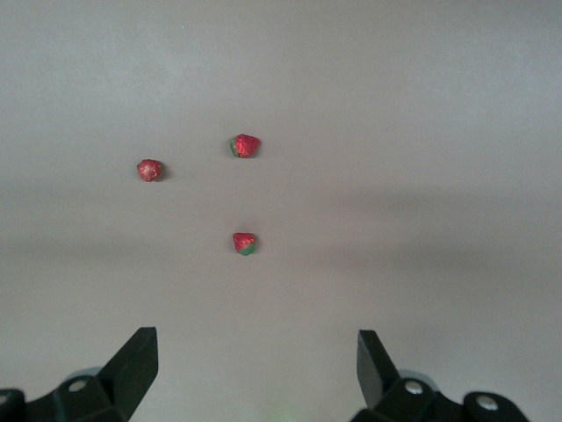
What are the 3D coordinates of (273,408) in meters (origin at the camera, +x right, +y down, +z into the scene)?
(-0.018, 0.358, 0.617)

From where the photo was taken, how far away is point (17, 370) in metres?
0.600

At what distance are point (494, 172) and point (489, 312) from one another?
9.24 inches

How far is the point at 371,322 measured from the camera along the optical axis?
0.564 meters

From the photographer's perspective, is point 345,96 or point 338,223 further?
point 338,223

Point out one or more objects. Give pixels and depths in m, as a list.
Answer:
- strawberries (150, 170): 0.477 m

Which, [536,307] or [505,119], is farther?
[536,307]

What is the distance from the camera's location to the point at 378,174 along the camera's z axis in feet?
1.624

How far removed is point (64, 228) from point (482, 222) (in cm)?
64.3

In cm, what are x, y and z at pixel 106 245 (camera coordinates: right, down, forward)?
(-27.8, 5.2, 53.1)

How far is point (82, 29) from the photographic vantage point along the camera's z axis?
446 millimetres

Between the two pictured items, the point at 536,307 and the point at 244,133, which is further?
the point at 536,307

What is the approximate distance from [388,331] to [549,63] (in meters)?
0.453

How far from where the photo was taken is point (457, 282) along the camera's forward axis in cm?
54.2

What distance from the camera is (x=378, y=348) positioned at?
0.421 feet

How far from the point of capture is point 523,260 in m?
0.529

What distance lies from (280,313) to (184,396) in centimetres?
24.8

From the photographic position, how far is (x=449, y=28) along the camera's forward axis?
17.34 inches
